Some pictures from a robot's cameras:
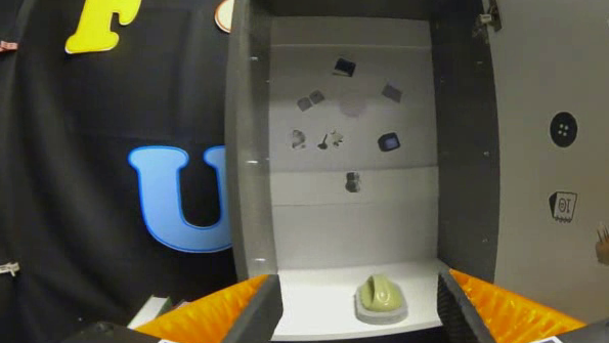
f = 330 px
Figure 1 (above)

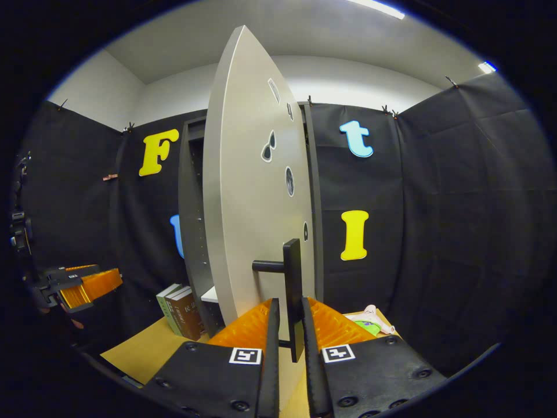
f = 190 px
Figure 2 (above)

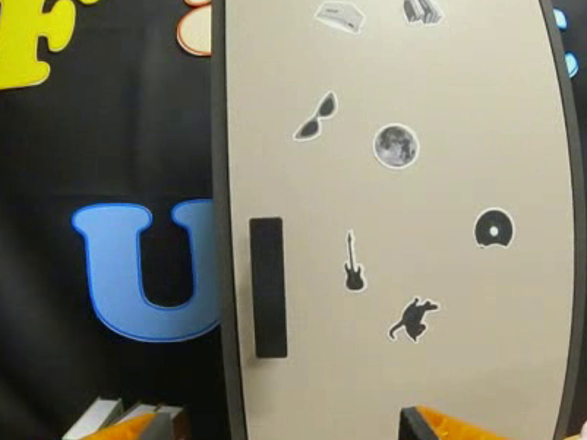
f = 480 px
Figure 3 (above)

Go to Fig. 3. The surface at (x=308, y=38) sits 44.7 centimetres from the camera.
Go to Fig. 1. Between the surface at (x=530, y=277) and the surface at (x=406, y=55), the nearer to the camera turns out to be the surface at (x=530, y=277).
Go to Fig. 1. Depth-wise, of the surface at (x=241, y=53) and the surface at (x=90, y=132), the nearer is the surface at (x=241, y=53).
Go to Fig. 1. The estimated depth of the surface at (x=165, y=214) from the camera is 79.2 centimetres.
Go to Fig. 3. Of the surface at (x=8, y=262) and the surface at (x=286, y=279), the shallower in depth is the surface at (x=286, y=279).
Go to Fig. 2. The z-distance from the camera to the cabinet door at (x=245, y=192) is 13.9 centimetres.
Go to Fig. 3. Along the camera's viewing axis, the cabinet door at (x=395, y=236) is 44.9 centimetres out.
